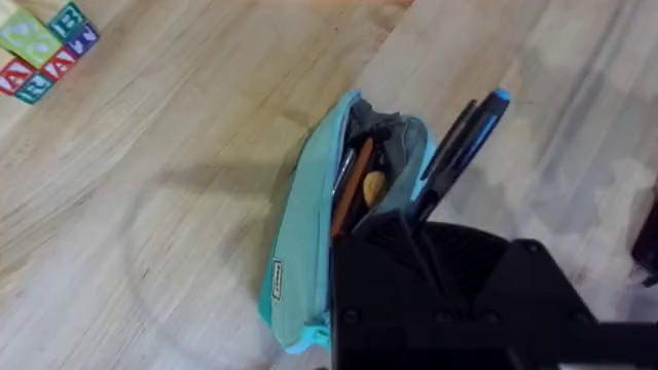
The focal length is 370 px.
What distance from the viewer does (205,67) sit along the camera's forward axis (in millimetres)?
378

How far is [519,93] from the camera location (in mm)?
440

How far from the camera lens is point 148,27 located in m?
0.372

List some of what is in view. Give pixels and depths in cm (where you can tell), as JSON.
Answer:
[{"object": "pen", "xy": [458, 154]}, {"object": "bag", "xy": [320, 236], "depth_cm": 28.5}]

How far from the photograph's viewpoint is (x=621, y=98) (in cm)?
46.4

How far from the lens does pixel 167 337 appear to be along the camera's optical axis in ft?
1.126

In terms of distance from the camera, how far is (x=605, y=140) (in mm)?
453

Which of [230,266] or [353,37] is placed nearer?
[230,266]

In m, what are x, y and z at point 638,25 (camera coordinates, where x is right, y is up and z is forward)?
(0.402, 0.211, 0.481)

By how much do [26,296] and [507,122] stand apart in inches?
20.17

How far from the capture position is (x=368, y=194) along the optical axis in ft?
1.155

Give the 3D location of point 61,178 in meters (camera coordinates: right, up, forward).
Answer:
(-0.242, 0.010, 0.342)

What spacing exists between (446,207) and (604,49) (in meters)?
0.296

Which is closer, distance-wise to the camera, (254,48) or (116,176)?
(116,176)

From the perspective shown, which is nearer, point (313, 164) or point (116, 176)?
point (313, 164)

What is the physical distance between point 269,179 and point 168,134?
10.7 cm

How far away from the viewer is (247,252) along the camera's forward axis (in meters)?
0.364

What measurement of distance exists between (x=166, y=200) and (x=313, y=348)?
0.201 metres
